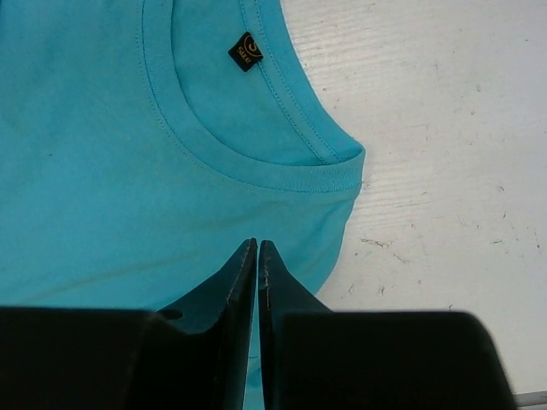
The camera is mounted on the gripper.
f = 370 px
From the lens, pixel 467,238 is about 0.24m away.
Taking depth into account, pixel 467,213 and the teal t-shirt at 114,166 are 0.23m apart.
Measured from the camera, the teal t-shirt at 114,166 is 0.23m away.
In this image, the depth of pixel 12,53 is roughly 0.21m.
